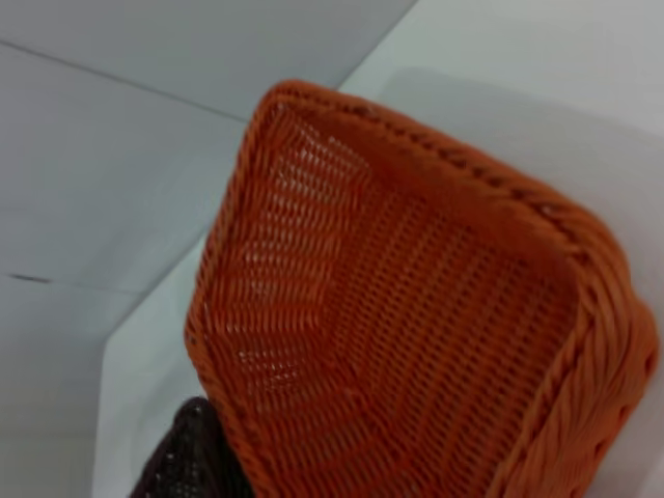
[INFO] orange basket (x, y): (415, 311)
